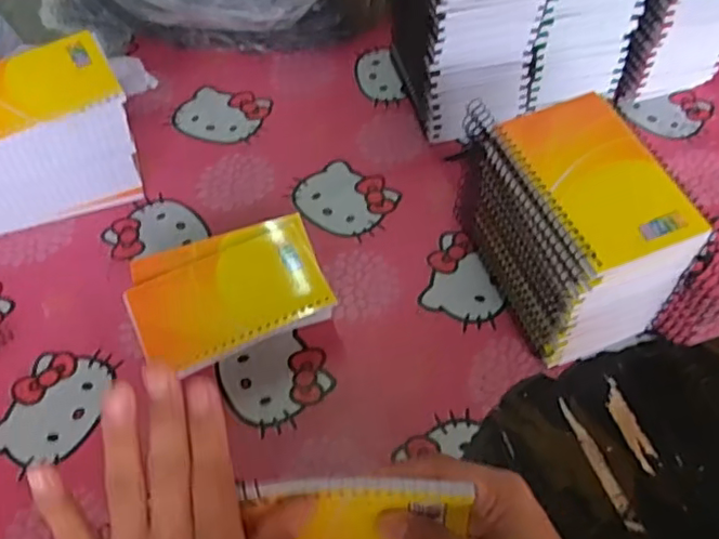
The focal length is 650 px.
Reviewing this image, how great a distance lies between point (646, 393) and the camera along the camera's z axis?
17.90 inches

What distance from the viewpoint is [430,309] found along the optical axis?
0.505 m

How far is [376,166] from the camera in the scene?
58.7 cm

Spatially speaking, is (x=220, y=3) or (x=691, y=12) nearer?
(x=691, y=12)

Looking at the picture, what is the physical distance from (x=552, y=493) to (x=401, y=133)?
34.5 centimetres

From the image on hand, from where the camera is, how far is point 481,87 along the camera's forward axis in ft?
1.844

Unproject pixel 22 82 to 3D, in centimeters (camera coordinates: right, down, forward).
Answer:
(-25.0, -13.9, 49.9)

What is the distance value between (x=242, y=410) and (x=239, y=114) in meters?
0.303

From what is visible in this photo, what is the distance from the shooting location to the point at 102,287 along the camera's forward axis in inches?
20.84

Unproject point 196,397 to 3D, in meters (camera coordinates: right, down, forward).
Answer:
(-0.078, 0.061, 0.317)

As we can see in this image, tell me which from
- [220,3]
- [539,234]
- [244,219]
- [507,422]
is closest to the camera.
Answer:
[539,234]

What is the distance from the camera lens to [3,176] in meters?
0.494

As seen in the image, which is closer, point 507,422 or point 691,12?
point 507,422

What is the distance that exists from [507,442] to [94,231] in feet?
1.235

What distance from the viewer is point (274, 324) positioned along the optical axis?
1.491ft

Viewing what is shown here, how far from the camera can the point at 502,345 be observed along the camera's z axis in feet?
1.586

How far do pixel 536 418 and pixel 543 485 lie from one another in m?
0.047

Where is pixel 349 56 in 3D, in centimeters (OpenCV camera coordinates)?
(-1.0, -22.1, 67.8)

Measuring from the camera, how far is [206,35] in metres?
0.665

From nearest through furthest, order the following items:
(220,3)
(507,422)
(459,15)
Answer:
(507,422) → (459,15) → (220,3)

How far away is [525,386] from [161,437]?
0.262 m

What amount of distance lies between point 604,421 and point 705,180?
0.257m

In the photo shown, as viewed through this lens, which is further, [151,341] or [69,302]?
[69,302]
